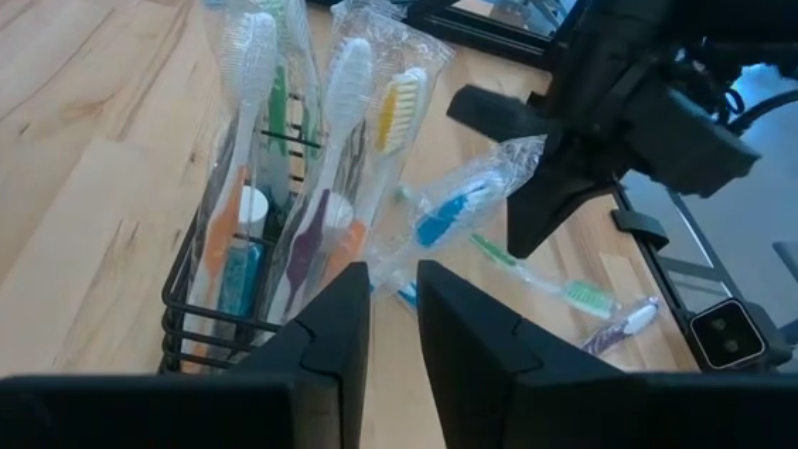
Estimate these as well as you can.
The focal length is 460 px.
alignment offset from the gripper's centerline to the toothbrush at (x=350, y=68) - 1.2 centimeters left and 4.4 centimeters up
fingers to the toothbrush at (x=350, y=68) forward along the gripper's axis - 5.9 centimeters
